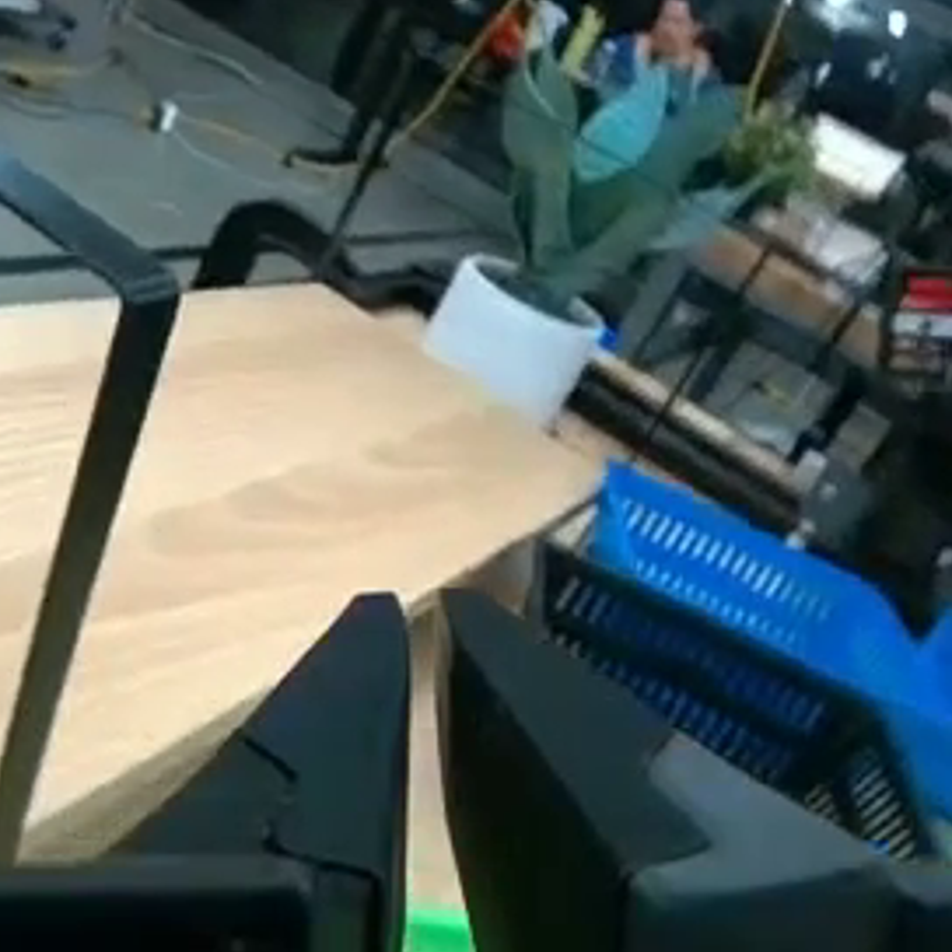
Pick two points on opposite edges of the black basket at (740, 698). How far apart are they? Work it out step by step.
Actual size ≈ 15.4 cm
Opposite edges: (539, 585), (912, 798)
Apparent size = √((912 - 539)² + (798 - 585)²) = 430 px
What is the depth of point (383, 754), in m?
0.072
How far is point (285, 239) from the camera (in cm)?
75.6
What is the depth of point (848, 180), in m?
1.987
